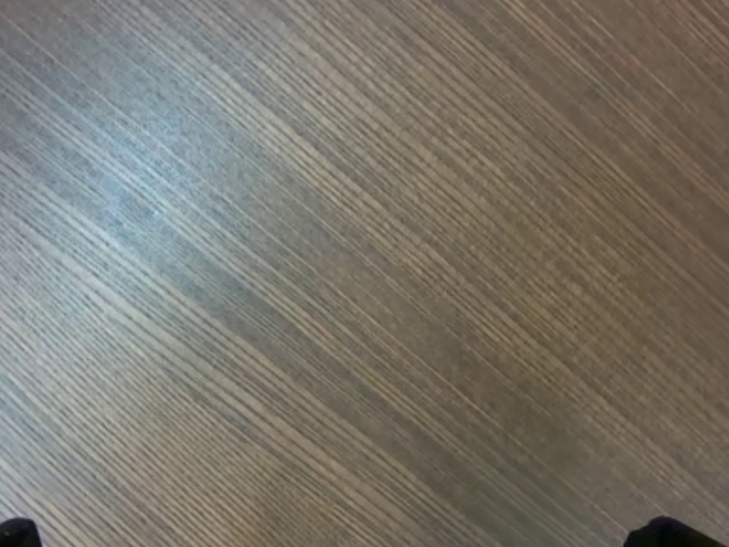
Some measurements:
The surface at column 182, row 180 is 0.000 m above the tabletop.
